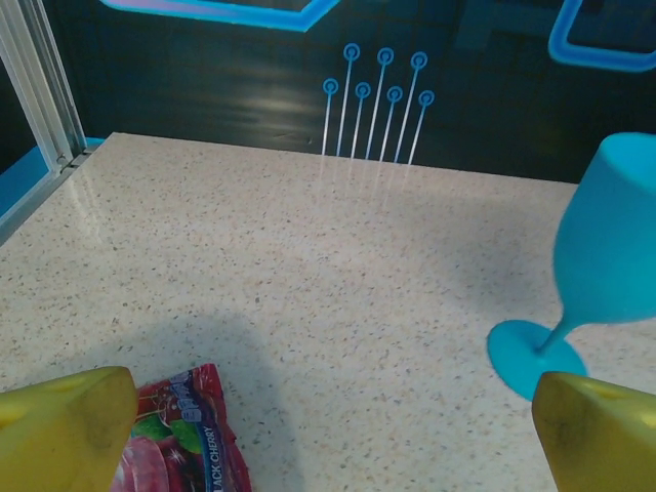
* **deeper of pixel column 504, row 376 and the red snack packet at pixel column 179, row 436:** pixel column 504, row 376
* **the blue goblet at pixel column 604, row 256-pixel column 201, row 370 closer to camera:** the blue goblet at pixel column 604, row 256
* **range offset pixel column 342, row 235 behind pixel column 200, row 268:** 52 mm
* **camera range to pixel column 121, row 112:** 485 mm
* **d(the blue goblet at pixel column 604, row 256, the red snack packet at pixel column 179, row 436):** 238 mm
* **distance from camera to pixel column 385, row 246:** 386 mm
